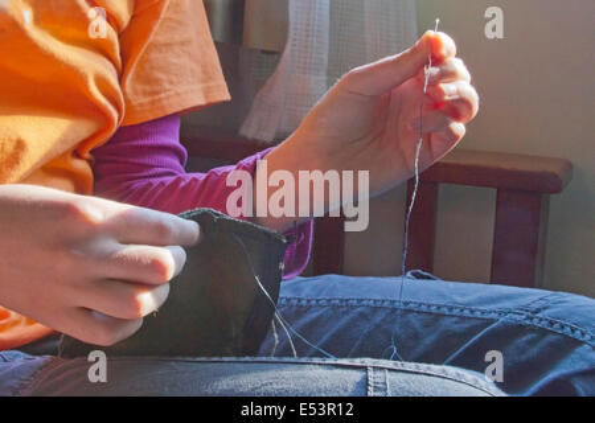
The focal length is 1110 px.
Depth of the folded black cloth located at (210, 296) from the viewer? 34.3 in.
